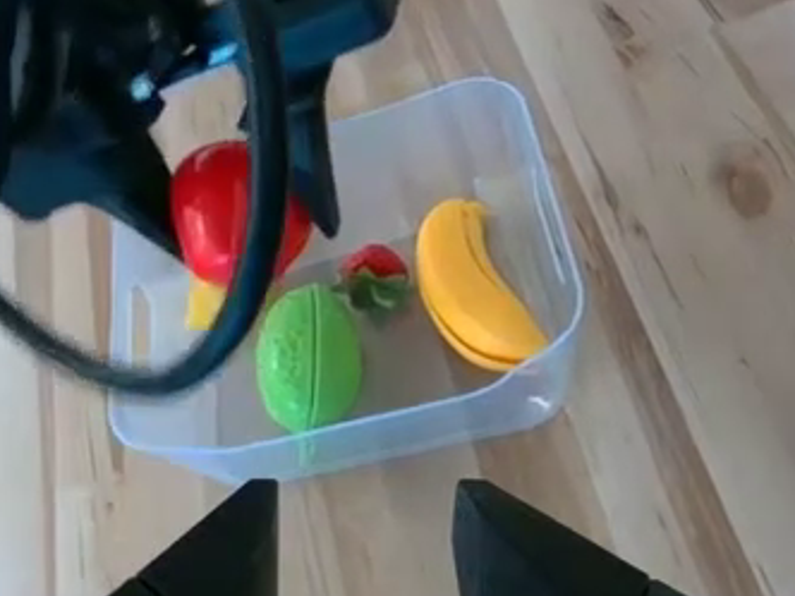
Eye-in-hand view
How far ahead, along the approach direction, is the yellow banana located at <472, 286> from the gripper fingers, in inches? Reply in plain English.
For the fingertips to be even with the yellow banana located at <472, 286>, the arm must advance 9.3in.
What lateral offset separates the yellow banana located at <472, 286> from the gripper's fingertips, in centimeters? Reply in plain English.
To be in line with the yellow banana located at <472, 286>, the fingertips should slide 6.0cm to the right.
